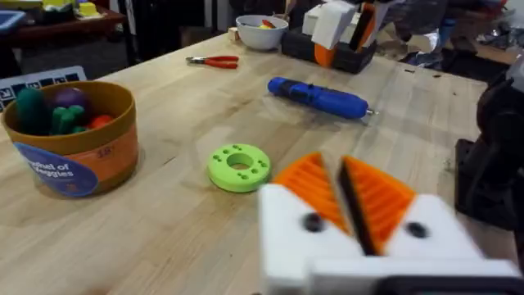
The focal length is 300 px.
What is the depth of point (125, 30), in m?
2.527
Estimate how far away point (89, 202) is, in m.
0.367
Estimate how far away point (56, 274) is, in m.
0.292
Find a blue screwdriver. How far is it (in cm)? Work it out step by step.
Location: (341, 103)
Endpoints: (267, 85), (375, 112)
Size in the image = sqrt((375 - 267)^2 + (112 - 85)^2) = 111 px
Actual size: about 22.8 cm
Depth = focal length * actual size / size in the image = 300 * 22.8 / 111 = 61.6 cm
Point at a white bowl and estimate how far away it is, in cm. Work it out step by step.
Location: (260, 39)
Endpoints: (238, 32), (283, 32)
Size in the image = 283 - 238 = 45 px
Actual size: about 12.6 cm
Depth = focal length * actual size / size in the image = 300 * 12.6 / 45 = 84.0 cm
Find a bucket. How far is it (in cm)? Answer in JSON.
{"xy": [83, 162], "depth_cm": 33.5}
